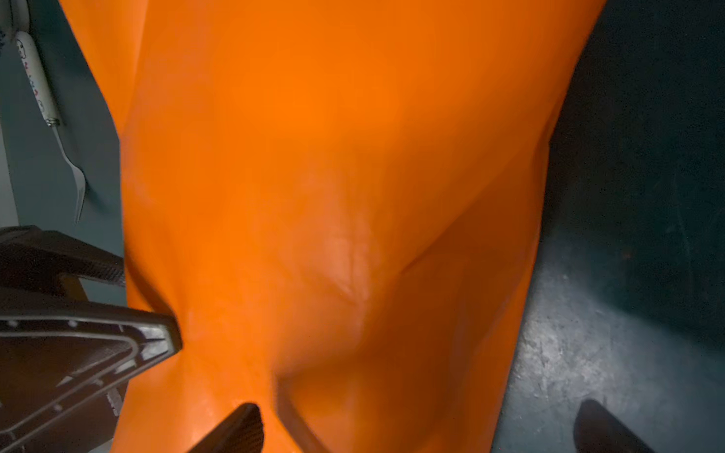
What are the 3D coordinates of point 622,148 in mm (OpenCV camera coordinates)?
(92, -26, 103)

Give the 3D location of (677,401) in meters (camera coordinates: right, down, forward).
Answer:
(0.115, 0.060, 0.102)

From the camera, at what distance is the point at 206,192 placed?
11.4 centimetres

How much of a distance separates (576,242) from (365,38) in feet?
0.34

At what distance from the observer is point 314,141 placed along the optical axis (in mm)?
80

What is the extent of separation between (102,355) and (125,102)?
3.84 inches

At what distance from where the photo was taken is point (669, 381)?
0.10 m

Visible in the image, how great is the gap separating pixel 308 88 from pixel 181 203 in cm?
7.2

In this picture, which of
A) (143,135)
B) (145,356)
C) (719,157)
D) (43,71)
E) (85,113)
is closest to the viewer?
(719,157)

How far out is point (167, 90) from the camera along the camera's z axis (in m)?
0.12

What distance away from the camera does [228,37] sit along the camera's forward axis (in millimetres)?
90

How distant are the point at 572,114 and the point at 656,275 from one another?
6.2 centimetres

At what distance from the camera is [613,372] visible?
0.11m

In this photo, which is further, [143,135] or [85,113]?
[85,113]

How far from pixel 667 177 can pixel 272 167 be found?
125mm

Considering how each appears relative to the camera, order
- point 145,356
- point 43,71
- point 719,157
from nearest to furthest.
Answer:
point 719,157 → point 145,356 → point 43,71

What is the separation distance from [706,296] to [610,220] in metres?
0.04

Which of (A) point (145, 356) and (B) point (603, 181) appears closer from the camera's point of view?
(B) point (603, 181)

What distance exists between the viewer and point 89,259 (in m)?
0.19

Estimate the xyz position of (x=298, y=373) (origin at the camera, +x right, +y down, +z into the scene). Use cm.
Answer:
(-1.9, 4.4, 10.9)

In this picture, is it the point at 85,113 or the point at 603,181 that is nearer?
the point at 603,181

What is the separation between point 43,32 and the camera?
1.311 feet

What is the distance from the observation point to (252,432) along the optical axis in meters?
0.09
